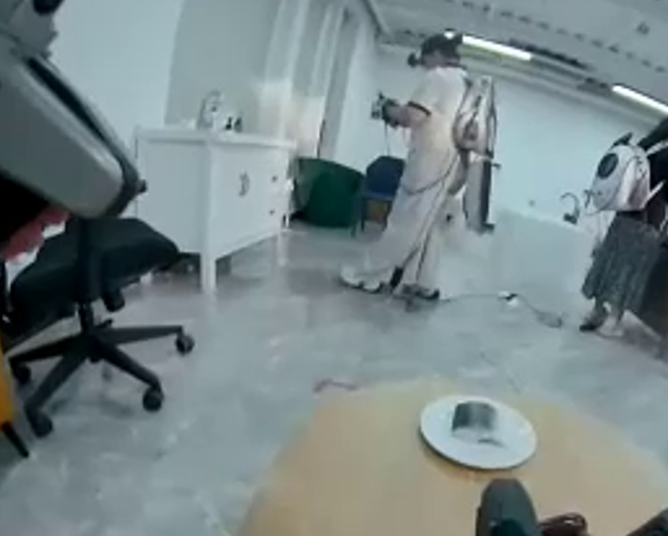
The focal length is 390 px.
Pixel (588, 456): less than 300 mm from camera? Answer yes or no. No.
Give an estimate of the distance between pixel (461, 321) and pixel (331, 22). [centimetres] About 382 cm.
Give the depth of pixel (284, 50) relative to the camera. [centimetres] About 368 cm.
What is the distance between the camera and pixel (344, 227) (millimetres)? About 4410 mm.
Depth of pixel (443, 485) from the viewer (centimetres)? About 37 cm.
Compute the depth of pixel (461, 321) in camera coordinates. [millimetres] About 2108 mm.
